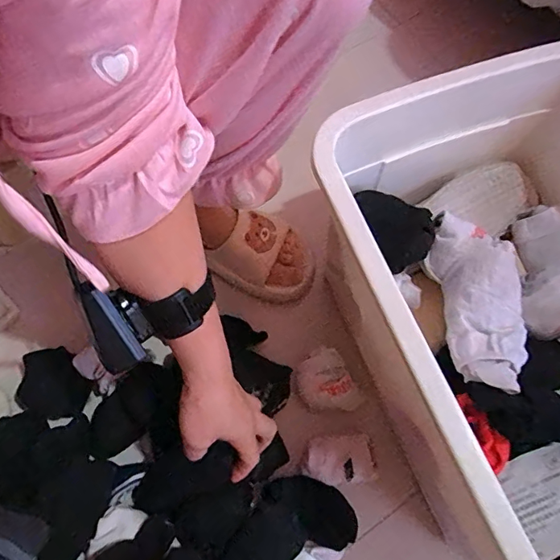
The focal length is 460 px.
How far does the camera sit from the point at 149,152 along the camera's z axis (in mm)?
268

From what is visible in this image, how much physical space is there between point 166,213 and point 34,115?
91mm

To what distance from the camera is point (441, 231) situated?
0.50m

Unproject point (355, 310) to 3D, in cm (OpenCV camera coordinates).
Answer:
(9.9, 4.1, 60.5)

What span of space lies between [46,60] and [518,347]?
0.43 m

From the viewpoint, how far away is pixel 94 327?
13.53 inches

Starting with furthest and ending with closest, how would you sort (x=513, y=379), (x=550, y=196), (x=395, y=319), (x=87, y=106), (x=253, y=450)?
(x=550, y=196)
(x=253, y=450)
(x=513, y=379)
(x=395, y=319)
(x=87, y=106)

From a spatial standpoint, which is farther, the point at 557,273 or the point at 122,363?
the point at 557,273

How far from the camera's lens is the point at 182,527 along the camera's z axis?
47.5cm

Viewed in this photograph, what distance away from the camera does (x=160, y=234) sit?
1.016ft

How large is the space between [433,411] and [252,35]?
10.13 inches

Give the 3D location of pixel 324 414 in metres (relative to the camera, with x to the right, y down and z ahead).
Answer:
(0.052, 0.156, 0.533)

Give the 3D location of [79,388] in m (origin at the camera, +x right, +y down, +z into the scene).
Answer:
(-0.247, 0.133, 0.568)

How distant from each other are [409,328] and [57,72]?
266 millimetres

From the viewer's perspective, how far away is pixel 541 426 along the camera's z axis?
0.41m

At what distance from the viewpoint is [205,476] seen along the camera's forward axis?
508 mm

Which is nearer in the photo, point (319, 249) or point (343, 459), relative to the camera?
point (343, 459)

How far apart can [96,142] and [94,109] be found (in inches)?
0.96

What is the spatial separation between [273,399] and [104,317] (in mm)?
268

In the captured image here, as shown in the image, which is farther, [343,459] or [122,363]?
[343,459]

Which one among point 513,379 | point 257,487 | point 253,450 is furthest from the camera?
point 257,487

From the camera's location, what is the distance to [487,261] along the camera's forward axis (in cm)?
46.2

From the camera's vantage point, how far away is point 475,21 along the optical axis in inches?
30.40
